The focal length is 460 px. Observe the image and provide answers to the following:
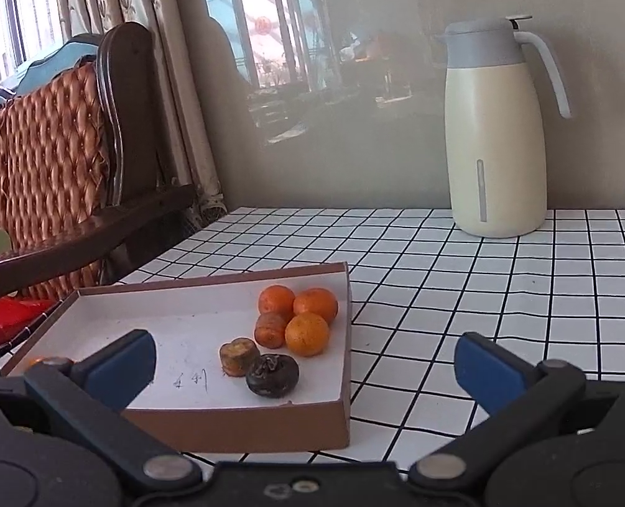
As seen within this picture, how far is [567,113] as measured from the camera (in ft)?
1.575

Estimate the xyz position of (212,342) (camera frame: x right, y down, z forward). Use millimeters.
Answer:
(-101, 92, 464)

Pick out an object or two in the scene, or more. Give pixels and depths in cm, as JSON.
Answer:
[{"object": "table", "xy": [598, 301], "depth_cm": 39.5}, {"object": "shallow brown cardboard tray", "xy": [256, 429], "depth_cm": 30.4}, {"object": "dark wrinkled fruit", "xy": [273, 374], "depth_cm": 36.5}]

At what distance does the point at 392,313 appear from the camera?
466 millimetres

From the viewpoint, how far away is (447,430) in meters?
0.305

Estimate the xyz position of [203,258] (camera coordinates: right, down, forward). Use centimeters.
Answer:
(-16.5, 0.9, 69.2)

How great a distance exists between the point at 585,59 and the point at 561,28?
5.4cm

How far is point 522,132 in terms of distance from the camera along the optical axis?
0.512m

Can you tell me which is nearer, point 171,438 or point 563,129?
point 171,438

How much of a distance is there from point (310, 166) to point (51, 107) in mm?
580

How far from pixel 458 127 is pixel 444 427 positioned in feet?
1.248

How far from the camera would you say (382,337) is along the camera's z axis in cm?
43.0

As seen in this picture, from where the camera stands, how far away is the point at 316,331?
0.408 meters

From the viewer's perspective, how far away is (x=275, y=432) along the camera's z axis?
0.304 metres

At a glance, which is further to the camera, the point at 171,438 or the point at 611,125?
the point at 611,125

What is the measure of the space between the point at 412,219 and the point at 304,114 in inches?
10.85

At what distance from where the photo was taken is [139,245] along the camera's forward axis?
804 millimetres

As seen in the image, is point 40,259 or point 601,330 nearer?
point 601,330
